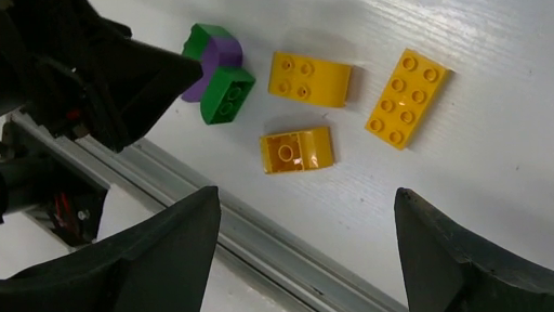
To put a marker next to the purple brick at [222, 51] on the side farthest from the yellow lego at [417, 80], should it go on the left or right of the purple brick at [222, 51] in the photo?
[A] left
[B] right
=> [A] left
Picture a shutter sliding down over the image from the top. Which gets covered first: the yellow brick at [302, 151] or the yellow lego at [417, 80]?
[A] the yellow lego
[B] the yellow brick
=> [A] the yellow lego
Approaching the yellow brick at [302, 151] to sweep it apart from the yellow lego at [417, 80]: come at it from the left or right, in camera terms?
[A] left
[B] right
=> [B] right
